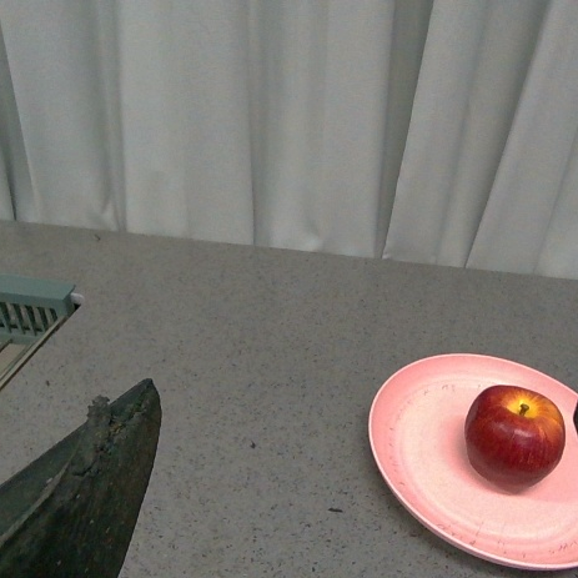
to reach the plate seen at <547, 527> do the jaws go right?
yep
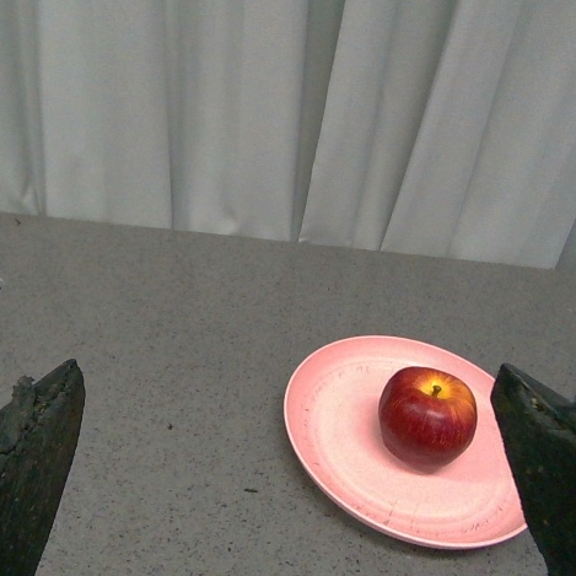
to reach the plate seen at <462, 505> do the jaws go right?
yep
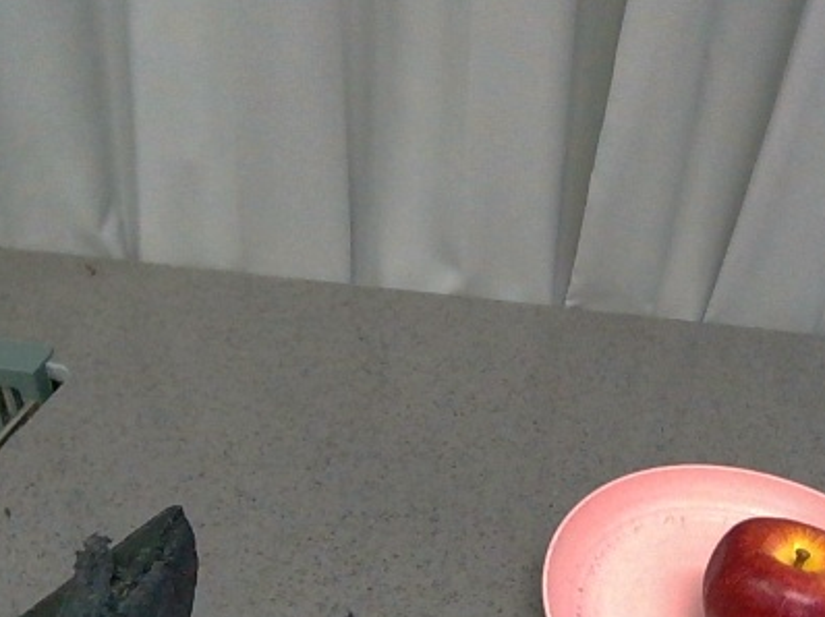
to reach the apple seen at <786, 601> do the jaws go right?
yep
